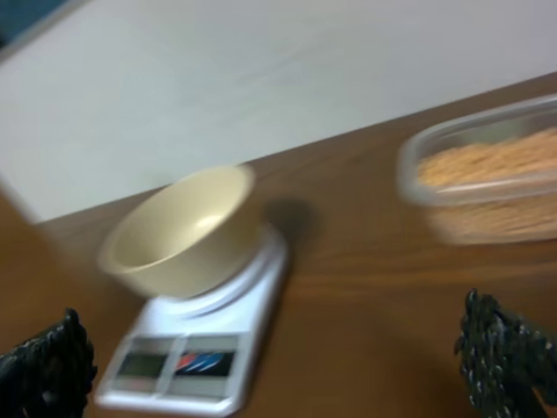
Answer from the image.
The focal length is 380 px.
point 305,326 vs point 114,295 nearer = Point 305,326
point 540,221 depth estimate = 278 millimeters
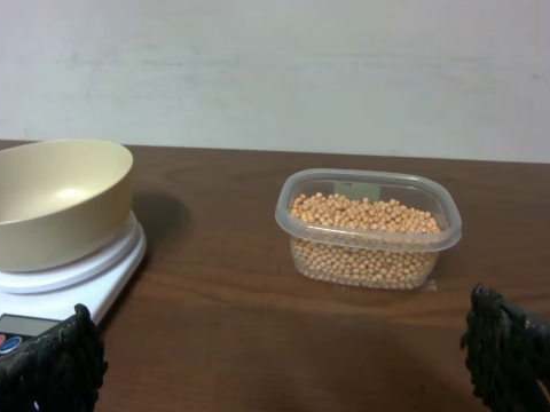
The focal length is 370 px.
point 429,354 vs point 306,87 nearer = Point 429,354
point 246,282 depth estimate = 358 millimeters
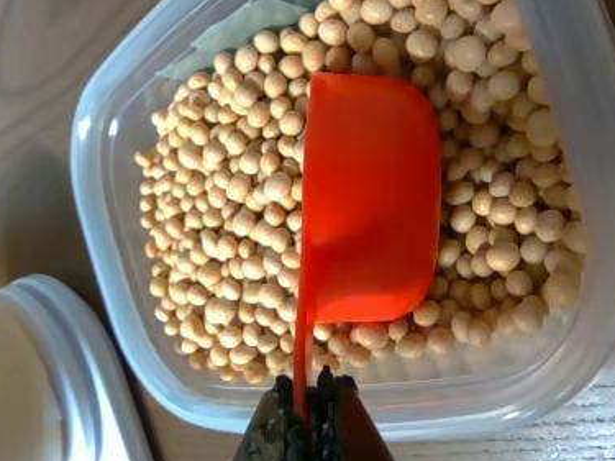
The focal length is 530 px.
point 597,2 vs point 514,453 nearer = Point 597,2
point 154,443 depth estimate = 323 millimeters
